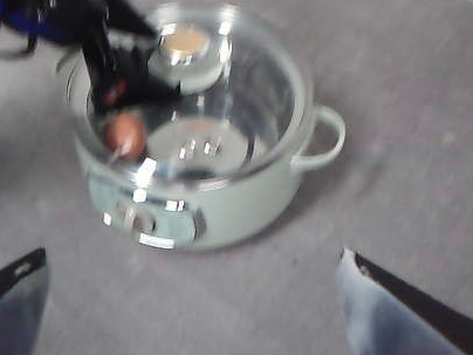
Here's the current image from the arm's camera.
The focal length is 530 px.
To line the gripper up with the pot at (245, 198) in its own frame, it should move 0.05 metres to the right and 0.13 metres down.
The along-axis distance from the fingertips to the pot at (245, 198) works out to 0.31 metres.
